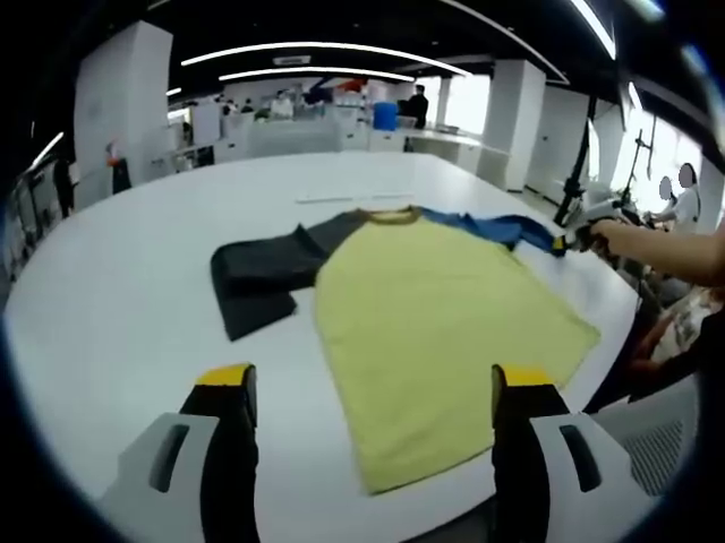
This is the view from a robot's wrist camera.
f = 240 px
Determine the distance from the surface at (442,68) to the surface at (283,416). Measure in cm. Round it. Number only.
684
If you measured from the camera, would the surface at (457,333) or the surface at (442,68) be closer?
surface at (457,333)
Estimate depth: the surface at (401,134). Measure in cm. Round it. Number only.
230
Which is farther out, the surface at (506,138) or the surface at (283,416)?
surface at (506,138)
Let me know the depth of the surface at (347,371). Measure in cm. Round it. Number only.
20
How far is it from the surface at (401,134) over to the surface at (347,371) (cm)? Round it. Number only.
261
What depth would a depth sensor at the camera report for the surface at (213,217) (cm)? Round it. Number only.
43
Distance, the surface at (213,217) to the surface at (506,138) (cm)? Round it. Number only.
455
